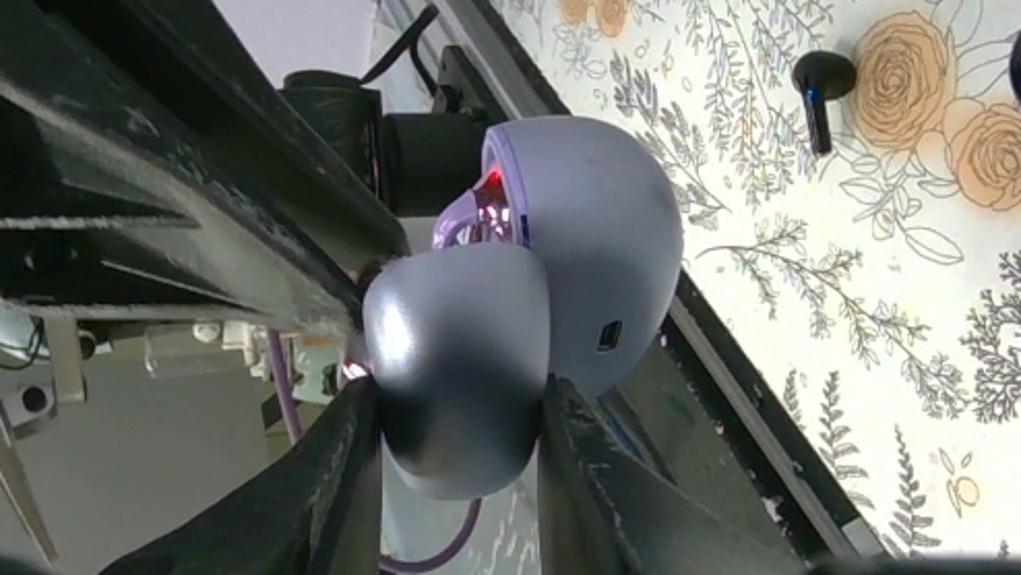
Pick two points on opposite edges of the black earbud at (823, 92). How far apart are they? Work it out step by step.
Physical size ≈ 3.0 cm
Edge pixels: (823, 52), (823, 154)
Apparent size = 154 - 52 = 102 px
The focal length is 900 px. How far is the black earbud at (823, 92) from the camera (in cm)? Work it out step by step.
Depth = focal length × physical size / apparent size = 900 × 3.0 / 102 = 26.5 cm
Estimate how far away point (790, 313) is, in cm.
30.6
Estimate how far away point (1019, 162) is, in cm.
22.2
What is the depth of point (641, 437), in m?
0.404
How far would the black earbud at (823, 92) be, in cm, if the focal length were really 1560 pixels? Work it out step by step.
Depth = focal length × physical size / apparent size = 1560 × 3.0 / 102 = 45.9 cm
